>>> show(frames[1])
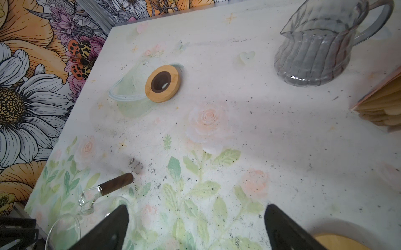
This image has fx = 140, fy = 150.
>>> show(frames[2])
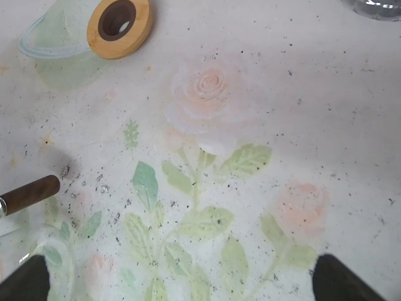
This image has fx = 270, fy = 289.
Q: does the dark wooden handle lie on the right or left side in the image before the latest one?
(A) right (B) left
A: (B) left
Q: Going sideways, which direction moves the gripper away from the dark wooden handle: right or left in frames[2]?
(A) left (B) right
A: (B) right
